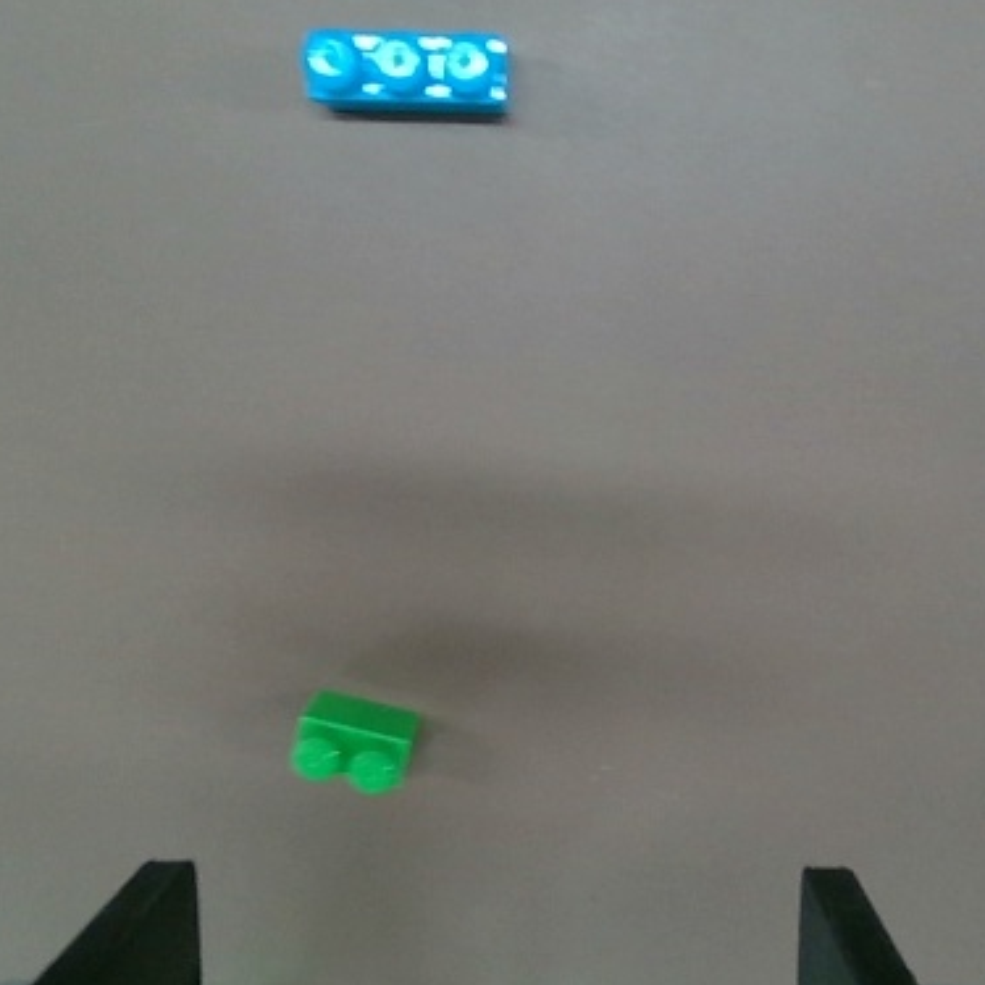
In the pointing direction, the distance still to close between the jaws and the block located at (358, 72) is 337 mm.
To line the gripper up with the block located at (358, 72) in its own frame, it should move 89 mm to the left and 237 mm up.
